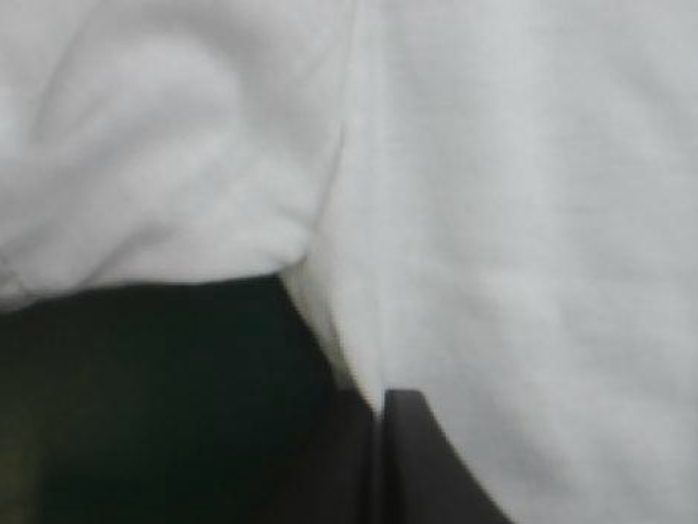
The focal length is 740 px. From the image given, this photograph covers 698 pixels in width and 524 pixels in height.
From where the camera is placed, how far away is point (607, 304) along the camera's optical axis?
0.438ft

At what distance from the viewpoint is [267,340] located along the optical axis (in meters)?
0.13

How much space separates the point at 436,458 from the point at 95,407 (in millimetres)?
63

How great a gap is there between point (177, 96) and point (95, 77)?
14 millimetres

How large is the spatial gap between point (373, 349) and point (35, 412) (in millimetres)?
57

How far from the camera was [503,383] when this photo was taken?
131 millimetres

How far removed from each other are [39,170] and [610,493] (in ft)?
0.37

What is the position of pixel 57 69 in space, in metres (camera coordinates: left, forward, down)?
(0.048, 0.125, -0.032)

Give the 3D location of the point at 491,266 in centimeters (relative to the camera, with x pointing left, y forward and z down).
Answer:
(-2.5, 13.1, 0.1)

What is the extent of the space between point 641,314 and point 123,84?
0.323 feet

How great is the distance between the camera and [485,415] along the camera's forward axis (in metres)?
0.13

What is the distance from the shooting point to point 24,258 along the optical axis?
0.12 m

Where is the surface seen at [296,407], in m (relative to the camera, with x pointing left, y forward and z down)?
(0.009, 0.129, 0.025)

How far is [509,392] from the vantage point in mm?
132

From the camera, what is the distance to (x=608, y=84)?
0.13 meters

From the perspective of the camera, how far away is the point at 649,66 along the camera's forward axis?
13.4 centimetres

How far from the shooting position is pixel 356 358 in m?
0.13

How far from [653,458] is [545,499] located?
2.1 cm
